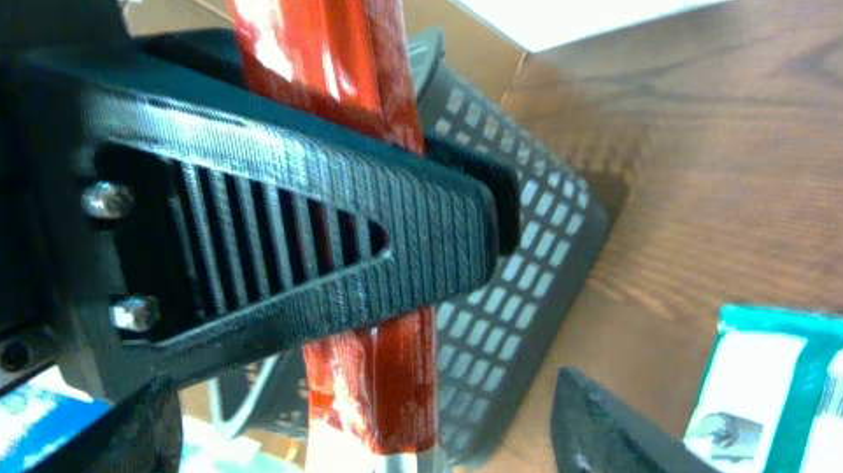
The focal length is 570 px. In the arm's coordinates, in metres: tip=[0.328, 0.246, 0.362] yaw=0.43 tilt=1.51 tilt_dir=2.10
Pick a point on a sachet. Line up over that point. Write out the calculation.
Sachet: at (372, 377)
Where the gripper would land: (394, 438)
Offset right in the picture ≈ 0.004 m
Offset up in the picture ≈ 0.007 m
Picture right, in the arm's axes = (cos(yaw), sin(yaw)) = (cos(0.43), sin(0.43)) = (0.909, 0.417)
Picture up, in the arm's axes = (-sin(yaw), cos(yaw)) = (-0.417, 0.909)
Move = offset right × picture right + offset up × picture up = 0.004 × (0.909, 0.417) + 0.007 × (-0.417, 0.909) = (0.001, 0.008) m
Target = tip + move = (0.328, 0.246) + (0.001, 0.008) = (0.329, 0.254) m
Length of the move = √(0.001² + 0.008²) = 0.008 m
Lined up before moving (within 0.02 m)? 0.008 < 0.02, so yes
